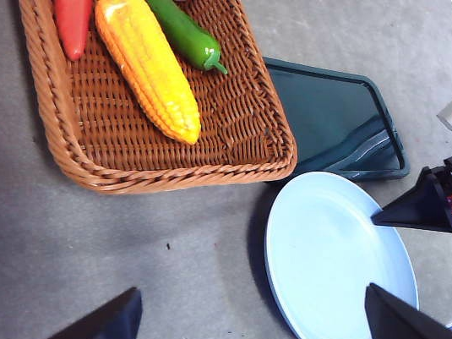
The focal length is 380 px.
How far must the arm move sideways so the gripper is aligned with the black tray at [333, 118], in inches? Something like 3.9 in to the right.
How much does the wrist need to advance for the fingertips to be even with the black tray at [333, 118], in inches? 15.7 in along the approach axis.
